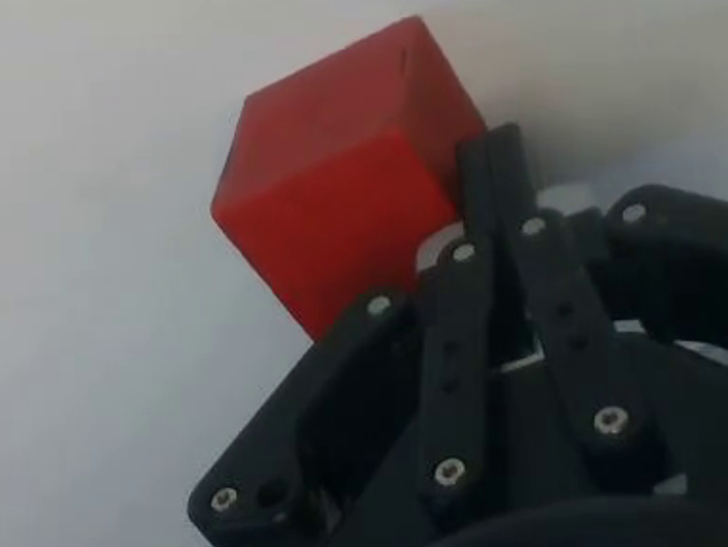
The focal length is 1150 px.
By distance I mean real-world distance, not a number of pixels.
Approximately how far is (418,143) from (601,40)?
0.065 m

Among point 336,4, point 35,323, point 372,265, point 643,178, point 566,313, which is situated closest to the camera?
point 566,313

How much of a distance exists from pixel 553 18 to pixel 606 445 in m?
0.151

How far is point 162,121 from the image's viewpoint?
0.989 ft

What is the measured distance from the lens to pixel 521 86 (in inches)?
11.16

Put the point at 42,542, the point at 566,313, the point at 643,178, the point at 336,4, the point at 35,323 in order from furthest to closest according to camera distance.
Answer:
1. the point at 42,542
2. the point at 35,323
3. the point at 643,178
4. the point at 336,4
5. the point at 566,313

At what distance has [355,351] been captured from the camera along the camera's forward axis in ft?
0.656

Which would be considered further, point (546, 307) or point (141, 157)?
point (141, 157)

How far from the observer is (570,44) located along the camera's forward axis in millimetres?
275

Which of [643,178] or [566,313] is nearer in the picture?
[566,313]

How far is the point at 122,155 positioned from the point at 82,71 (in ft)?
0.084

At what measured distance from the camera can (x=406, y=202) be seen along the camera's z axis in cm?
24.0

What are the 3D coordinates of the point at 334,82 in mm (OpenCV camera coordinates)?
(-7, -43, 265)

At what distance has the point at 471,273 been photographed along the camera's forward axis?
198 millimetres

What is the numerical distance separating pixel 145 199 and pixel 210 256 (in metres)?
0.025

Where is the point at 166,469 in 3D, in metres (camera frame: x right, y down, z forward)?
(-0.068, 0.068, 0.399)

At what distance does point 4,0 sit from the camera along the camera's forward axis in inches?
11.17

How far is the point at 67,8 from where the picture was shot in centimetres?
28.3

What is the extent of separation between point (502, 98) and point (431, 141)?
0.049m

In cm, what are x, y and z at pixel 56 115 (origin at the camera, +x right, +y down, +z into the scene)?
(-8.0, -4.1, 30.4)

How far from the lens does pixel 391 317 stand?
20.5 centimetres

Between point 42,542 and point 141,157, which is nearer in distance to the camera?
point 141,157

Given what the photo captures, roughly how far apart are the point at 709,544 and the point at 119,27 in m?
0.211
